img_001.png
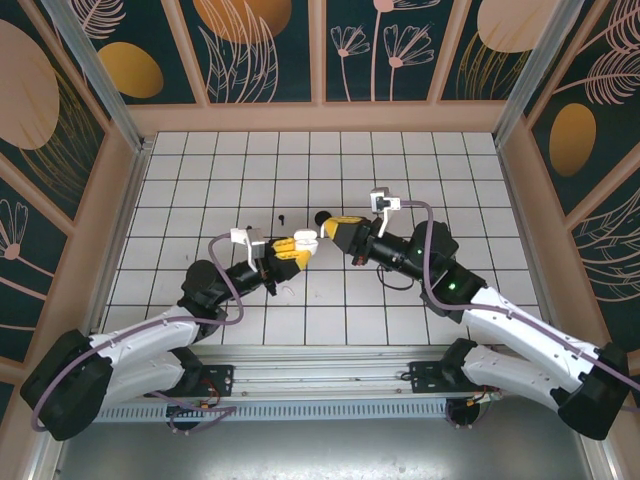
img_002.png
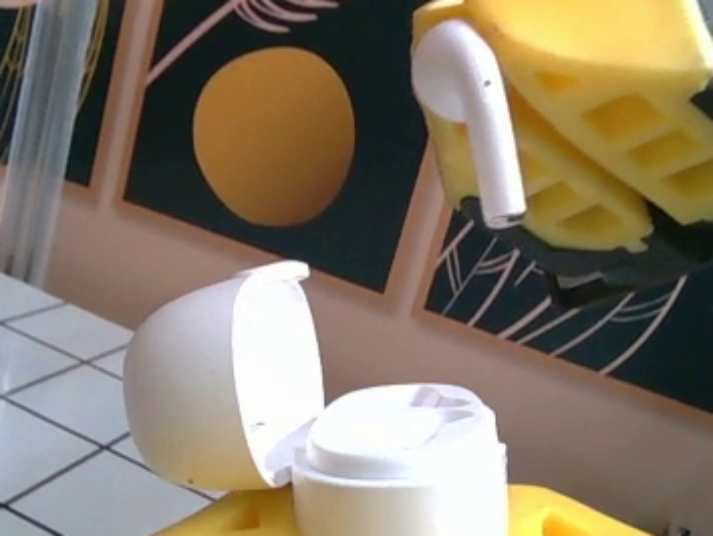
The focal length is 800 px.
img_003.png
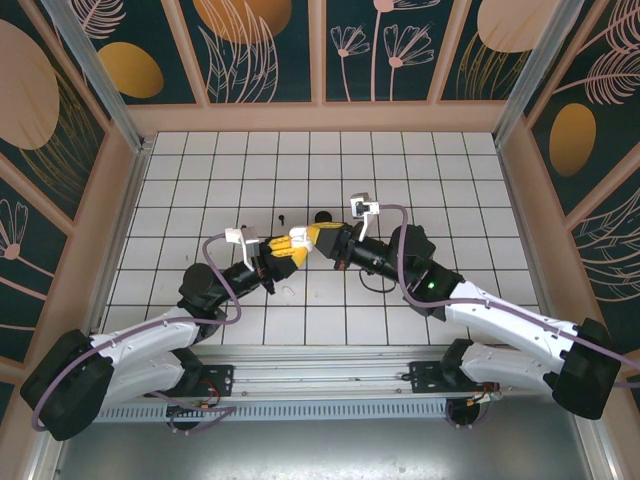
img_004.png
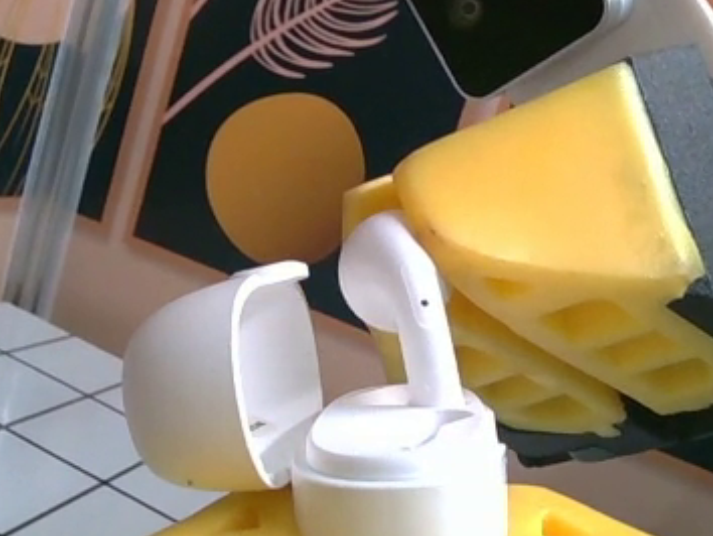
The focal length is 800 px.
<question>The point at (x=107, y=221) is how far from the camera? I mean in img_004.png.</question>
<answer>88.7 cm</answer>
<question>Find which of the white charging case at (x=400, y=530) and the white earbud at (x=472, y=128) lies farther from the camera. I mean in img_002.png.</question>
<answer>the white earbud</answer>
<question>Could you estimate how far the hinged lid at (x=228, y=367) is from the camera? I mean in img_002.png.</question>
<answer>7.4 cm</answer>
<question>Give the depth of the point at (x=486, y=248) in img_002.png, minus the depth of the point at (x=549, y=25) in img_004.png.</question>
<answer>56.8 cm</answer>
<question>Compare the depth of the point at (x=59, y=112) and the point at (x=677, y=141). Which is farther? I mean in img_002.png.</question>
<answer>the point at (x=59, y=112)</answer>
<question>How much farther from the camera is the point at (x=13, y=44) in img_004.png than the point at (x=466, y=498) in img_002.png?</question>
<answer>71.4 cm</answer>
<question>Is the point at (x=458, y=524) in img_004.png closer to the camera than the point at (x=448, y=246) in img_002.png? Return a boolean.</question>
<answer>true</answer>
